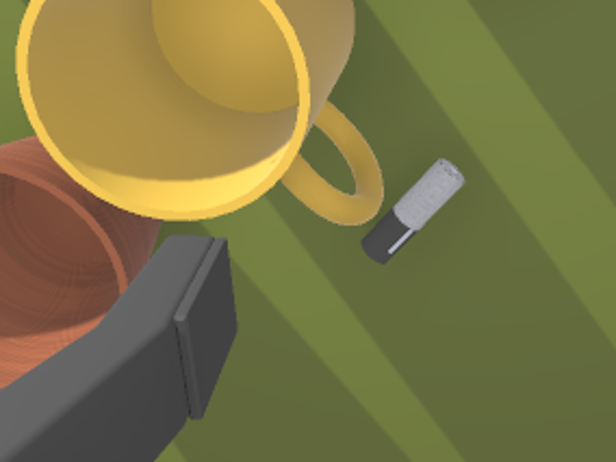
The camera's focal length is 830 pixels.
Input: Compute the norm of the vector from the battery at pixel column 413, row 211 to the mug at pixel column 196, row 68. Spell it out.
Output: One hundred two millimetres.
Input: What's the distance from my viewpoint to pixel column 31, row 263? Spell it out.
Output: Three hundred seventy-three millimetres.
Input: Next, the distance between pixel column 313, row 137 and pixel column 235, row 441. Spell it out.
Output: One hundred sixty millimetres.
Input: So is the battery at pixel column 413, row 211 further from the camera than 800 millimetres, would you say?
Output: No.
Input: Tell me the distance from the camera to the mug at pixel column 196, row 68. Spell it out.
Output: Three hundred thirty-six millimetres.
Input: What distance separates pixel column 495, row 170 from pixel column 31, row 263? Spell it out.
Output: One hundred ninety-seven millimetres.
